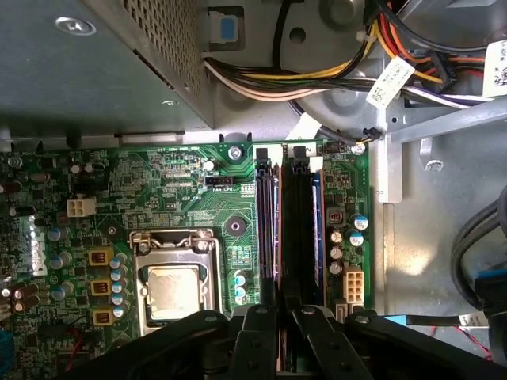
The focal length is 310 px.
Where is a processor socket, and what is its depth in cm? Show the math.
Pixel: (173, 298)
Edges: (148, 293), (200, 291)
Apparent span = sqrt((200 - 148)^2 + (293 - 291)^2) = 52 px
True span ≈ 3.1 cm
Depth = focal length * true span / apparent span = 310 * 3.1 / 52 = 18.5 cm
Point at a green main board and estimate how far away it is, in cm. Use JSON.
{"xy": [145, 188], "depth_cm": 18.7}
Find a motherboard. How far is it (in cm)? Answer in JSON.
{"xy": [125, 241], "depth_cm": 18.9}
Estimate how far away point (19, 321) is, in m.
0.194
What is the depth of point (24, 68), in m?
0.076
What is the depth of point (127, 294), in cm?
19.0
